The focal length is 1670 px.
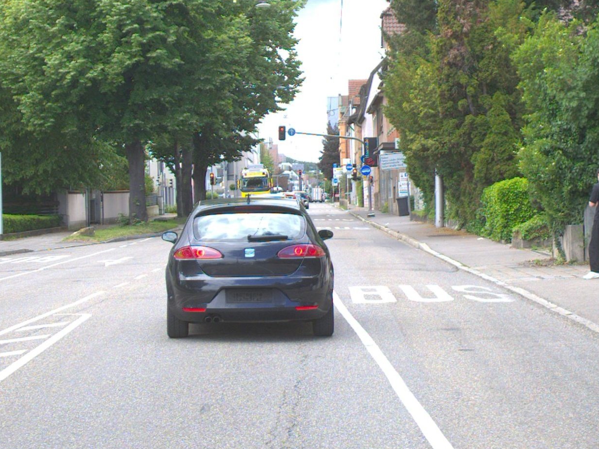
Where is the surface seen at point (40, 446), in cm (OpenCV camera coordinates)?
(-146, 124, 941)

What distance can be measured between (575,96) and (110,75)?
42.8 metres

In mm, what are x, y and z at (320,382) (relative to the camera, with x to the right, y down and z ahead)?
(156, 1184, 12589)

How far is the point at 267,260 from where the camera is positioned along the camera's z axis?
16.2 m

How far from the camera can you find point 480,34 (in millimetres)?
46610

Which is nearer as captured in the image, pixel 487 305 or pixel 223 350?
pixel 223 350

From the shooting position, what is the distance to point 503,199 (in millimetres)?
44838

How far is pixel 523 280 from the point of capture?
25703mm

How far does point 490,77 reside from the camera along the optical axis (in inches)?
1827

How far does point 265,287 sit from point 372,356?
195 centimetres

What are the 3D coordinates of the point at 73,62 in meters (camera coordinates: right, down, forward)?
(-8.97, -6.38, 66.31)

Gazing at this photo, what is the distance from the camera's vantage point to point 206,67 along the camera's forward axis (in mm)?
70367

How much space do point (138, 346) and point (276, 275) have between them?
1.58 meters

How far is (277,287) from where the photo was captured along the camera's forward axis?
1626 centimetres

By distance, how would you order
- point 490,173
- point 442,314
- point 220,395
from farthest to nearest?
point 490,173
point 442,314
point 220,395

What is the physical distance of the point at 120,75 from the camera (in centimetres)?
6766

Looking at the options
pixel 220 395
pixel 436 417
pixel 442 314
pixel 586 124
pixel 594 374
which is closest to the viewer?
pixel 436 417

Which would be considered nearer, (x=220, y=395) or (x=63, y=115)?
(x=220, y=395)

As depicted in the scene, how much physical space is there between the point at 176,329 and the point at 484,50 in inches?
1215

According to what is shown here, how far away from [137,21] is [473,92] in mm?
26640

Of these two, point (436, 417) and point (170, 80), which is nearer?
point (436, 417)

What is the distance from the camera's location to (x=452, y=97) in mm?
46817

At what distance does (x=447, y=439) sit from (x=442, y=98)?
40254 millimetres
